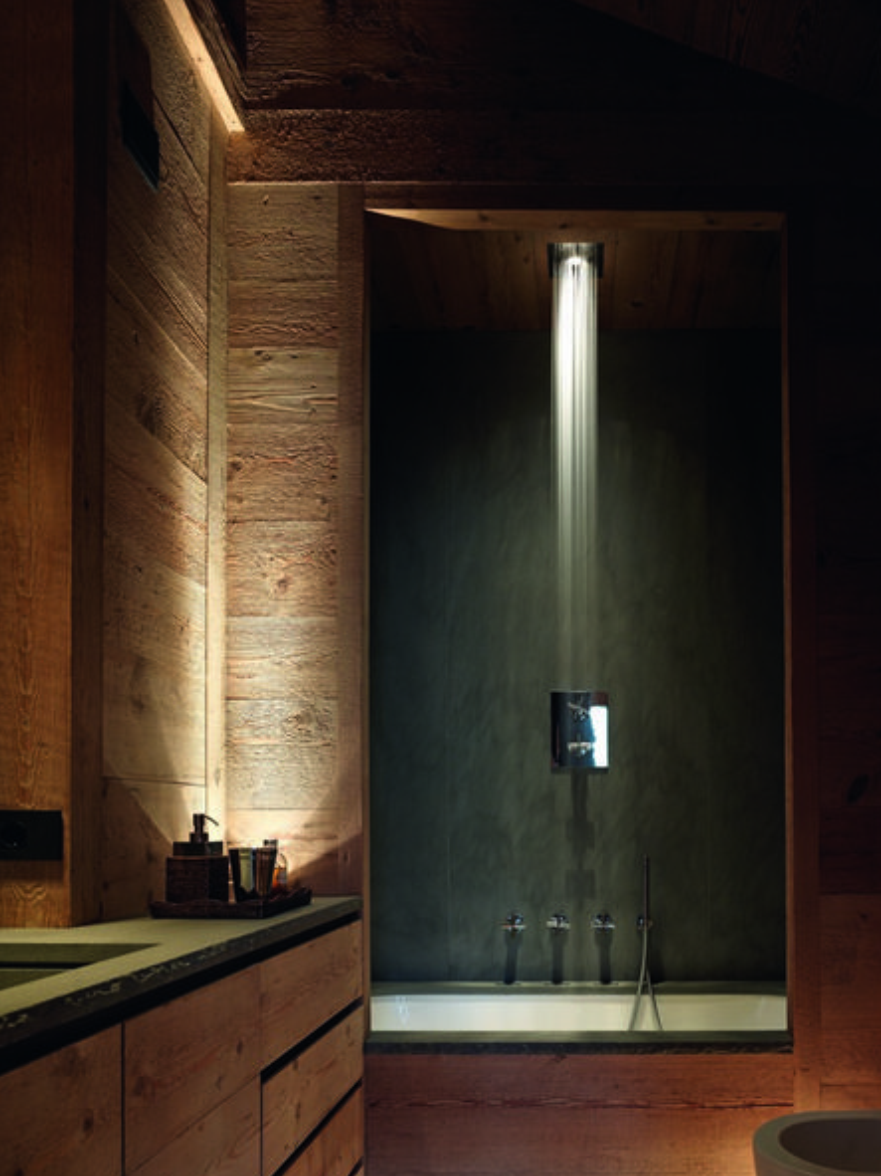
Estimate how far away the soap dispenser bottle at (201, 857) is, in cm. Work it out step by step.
Edges: (197, 812), (197, 902)
True span ≈ 17.6 cm
Span in the image = 902 - 812 = 90 px
Focal length ≈ 1070 px
Depth = focal length * true span / span in the image = 1070 * 17.6 / 90 = 209.2 cm
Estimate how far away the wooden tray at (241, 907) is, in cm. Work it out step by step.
Edges: (152, 917), (312, 897)
True span ≈ 30.4 cm
Span in the image = sqrt((312 - 152)^2 + (917 - 897)^2) = 161 px
Depth = focal length * true span / span in the image = 1070 * 30.4 / 161 = 202.0 cm
